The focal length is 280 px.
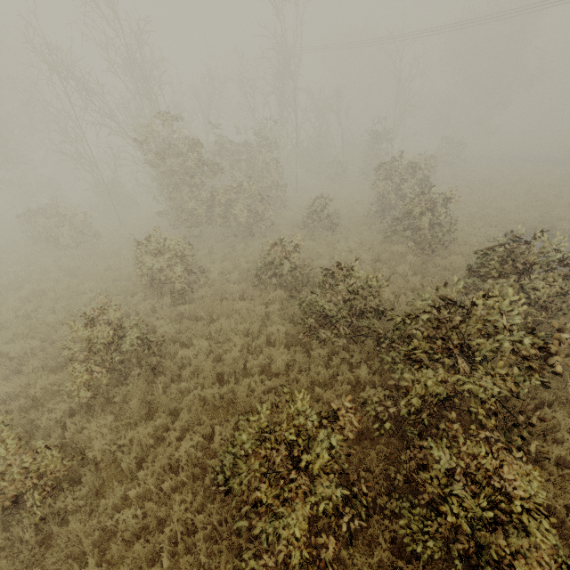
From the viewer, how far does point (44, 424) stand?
6188 millimetres

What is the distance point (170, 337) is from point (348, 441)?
5.85m

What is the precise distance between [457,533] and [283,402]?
2.74m

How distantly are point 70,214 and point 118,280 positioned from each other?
7125 mm

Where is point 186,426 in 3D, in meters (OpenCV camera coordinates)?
(-2.13, 3.05, 6.16)

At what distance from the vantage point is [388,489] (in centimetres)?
484

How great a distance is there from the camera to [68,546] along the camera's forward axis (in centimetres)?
435

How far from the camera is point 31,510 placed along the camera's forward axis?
4402mm

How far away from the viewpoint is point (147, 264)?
32.3 feet

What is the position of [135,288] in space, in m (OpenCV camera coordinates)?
(-6.20, 0.13, 11.84)

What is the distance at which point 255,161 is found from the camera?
1847 cm

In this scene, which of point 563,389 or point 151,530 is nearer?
point 151,530

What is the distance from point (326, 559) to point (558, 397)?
20.7 ft

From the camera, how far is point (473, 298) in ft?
13.9

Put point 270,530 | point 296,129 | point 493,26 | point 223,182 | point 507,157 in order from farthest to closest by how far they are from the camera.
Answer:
point 493,26
point 507,157
point 296,129
point 223,182
point 270,530

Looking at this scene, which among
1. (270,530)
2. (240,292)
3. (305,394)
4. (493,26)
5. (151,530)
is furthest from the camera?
(493,26)

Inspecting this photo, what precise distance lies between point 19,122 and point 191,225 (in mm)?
20761

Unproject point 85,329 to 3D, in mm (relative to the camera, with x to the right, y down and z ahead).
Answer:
(-4755, 1048, 6777)

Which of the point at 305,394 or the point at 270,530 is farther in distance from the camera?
the point at 305,394

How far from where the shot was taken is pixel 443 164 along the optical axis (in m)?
31.5

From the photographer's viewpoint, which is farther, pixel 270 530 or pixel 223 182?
pixel 223 182
